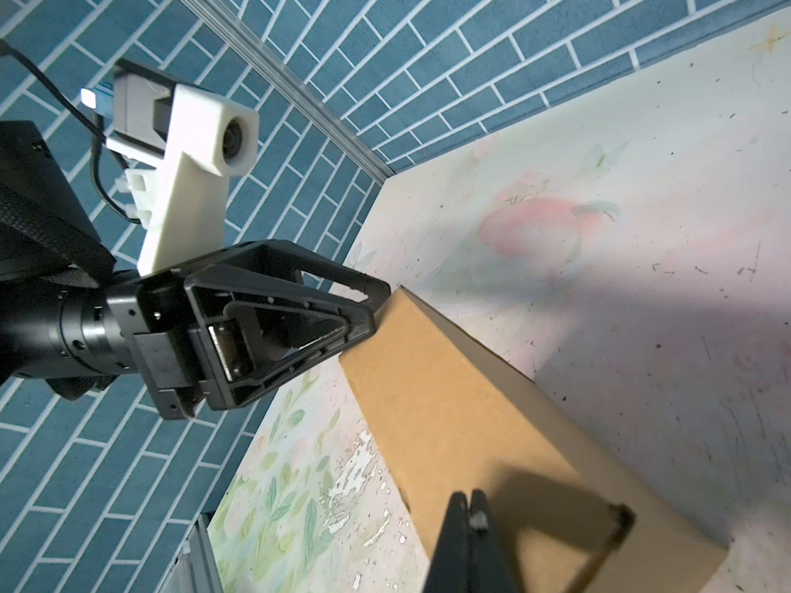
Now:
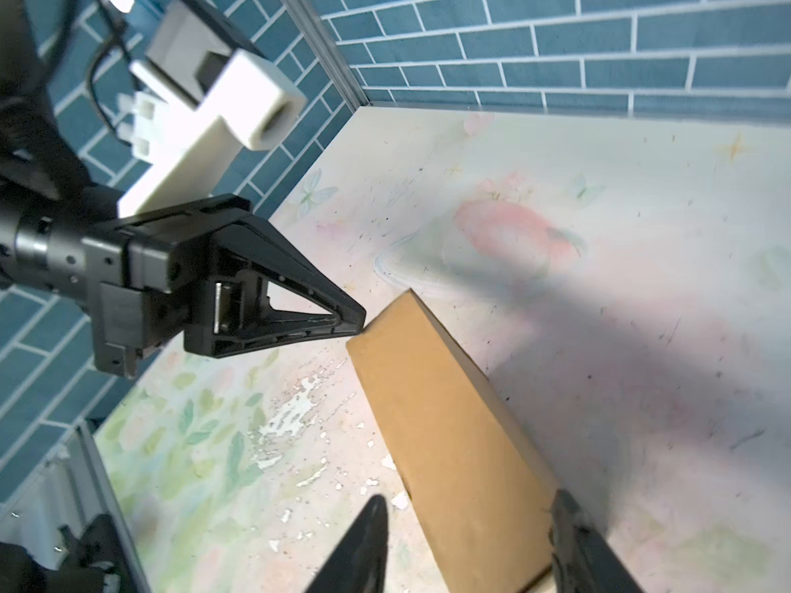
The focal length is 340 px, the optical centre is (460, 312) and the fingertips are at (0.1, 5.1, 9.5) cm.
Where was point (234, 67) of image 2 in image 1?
[178, 103]
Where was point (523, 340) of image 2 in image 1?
[569, 329]
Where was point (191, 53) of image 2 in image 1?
[144, 110]
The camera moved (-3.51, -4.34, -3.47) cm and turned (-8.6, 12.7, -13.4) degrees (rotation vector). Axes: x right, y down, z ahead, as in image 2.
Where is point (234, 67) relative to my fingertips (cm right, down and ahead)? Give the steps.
In image 1: (178, 103)
Lens distortion: small
Without the rotation = (178, 103) rotated by (8.6, -12.7, 13.4) degrees = (52, -148)
Shift in y = -148 - 67 = -215 px
Pixels from centre = -148 - 312 = -460 px
Depth = (focal length · move down - pixels from centre · move ahead) / shift = (340 · (-4.34) - (-460) · (-3.47)) / (-215) = (-1475.6 - 1596.2) / (-215) = -3071.8 / (-215) = 14.3 cm
Right of the camera ≈ -9.5 cm
Down from the camera ≈ -9.7 cm
Offset = (right, down, depth) - fingertips = (-9.5, -9.7, 14.3) - (0.1, 5.1, 9.5) = (-9.6, -14.8, 4.8) cm
Between the fingers? no
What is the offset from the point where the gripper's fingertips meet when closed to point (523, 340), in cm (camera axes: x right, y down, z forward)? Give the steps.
In image 1: (569, 329)
Lens distortion: small
Without the rotation = (569, 329) rotated by (8.6, -12.7, 13.4) degrees = (490, 294)
Shift in y = 294 - 340 = -46 px
Pixels from centre = 294 - 312 = -18 px
Depth = (focal length · move down - pixels from centre · move ahead) / shift = (340 · (-4.34) - (-18) · (-3.47)) / (-46) = (-1475.6 - 62.46) / (-46) = -1538.06 / (-46) = 33.4 cm
Right of the camera ≈ 6.3 cm
Down from the camera ≈ 2.6 cm
Offset = (right, down, depth) - fingertips = (6.3, 2.6, 33.4) - (0.1, 5.1, 9.5) = (6.2, -2.5, 23.9) cm
Between the fingers? no
